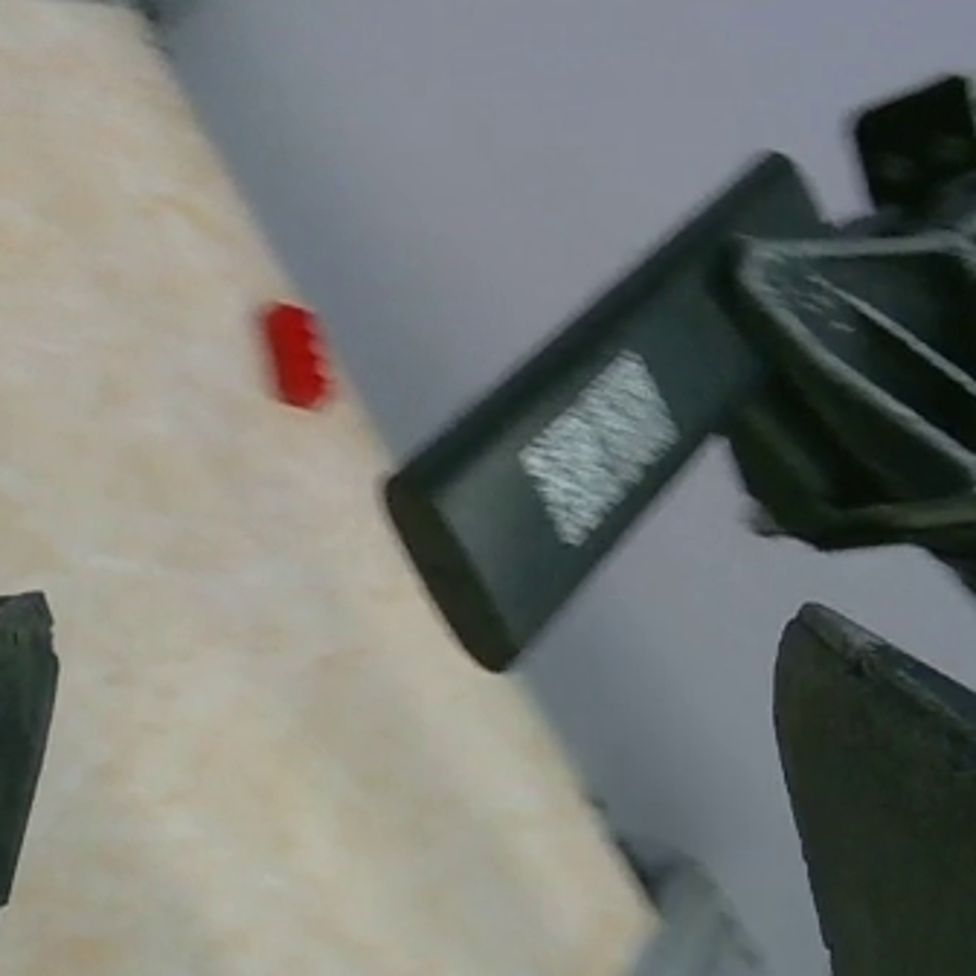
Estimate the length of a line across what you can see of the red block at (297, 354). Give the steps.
Real span ≈ 6.9 cm
Opposite edges: (286, 304), (309, 409)
Span in the image = √((309 − 286)² + (409 − 304)²) = 107 px
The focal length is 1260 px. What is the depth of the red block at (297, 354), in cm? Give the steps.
Depth = focal length × real span / span in the image = 1260 × 6.9 / 107 = 81.3 cm
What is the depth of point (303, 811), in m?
0.637
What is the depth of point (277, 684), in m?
0.664
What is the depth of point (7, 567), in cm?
57.2
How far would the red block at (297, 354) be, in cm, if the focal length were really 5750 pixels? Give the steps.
Depth = focal length × real span / span in the image = 5750 × 6.9 / 107 = 370.8 cm
